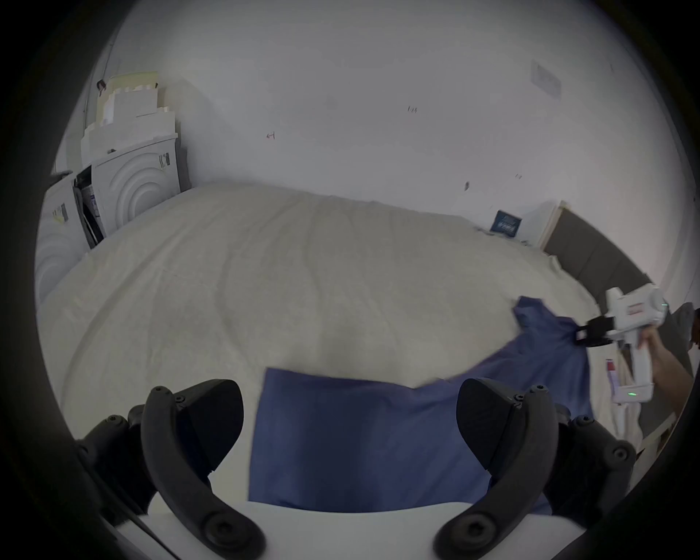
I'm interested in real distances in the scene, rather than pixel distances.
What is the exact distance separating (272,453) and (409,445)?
16.1 cm

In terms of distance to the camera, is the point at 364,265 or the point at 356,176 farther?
the point at 356,176

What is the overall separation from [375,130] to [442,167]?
346mm

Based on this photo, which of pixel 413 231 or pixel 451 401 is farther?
pixel 413 231

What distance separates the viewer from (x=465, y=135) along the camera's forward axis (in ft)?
2.237

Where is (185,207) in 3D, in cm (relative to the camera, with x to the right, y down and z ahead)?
(-65.7, -29.1, 61.3)

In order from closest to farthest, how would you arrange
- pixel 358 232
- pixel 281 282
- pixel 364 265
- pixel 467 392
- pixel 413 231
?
pixel 467 392
pixel 281 282
pixel 364 265
pixel 358 232
pixel 413 231

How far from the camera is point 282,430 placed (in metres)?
0.193

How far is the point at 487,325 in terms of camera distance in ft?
1.197

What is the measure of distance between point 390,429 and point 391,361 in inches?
4.05

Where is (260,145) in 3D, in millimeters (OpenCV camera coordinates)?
(-453, -682, 832)

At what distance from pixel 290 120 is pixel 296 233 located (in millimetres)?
670

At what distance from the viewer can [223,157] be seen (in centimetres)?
87.5

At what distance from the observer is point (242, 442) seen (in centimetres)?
17.1

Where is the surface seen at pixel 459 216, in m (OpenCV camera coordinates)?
(0.548, -0.328, 0.922)

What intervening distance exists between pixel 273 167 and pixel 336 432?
1093 mm

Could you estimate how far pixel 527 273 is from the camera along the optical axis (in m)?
0.566

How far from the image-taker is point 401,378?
0.267m

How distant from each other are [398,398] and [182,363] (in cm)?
31.3

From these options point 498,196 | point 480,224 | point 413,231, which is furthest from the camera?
point 480,224

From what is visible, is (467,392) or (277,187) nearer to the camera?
(467,392)

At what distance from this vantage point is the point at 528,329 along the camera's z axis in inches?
13.29

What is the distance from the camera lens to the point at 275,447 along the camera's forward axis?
175 mm
